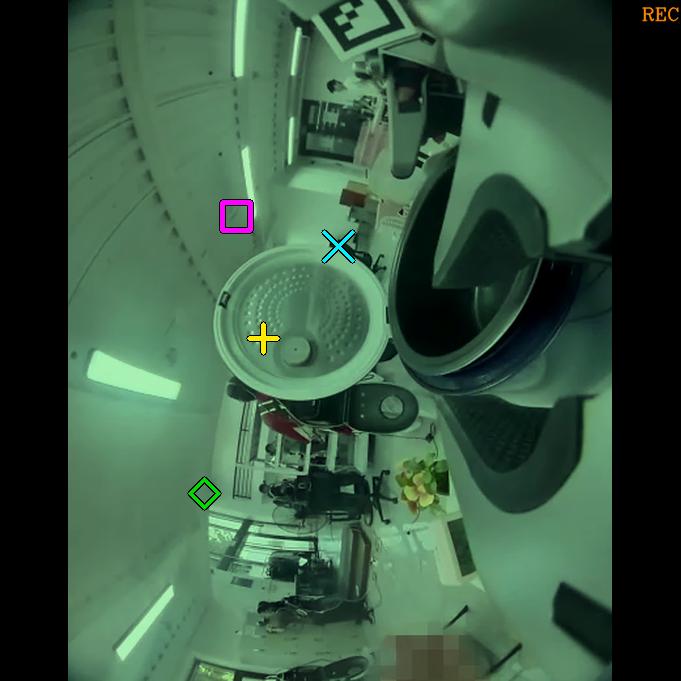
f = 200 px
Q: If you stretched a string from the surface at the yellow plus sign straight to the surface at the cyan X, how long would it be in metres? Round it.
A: 3.5 m
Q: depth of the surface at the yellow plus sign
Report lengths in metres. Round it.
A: 0.3 m
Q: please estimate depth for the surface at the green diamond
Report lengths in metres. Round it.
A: 2.4 m
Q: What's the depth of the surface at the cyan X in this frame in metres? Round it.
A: 3.3 m
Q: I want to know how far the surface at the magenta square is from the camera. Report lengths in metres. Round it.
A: 3.1 m
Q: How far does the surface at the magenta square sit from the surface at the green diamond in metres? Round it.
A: 4.9 m
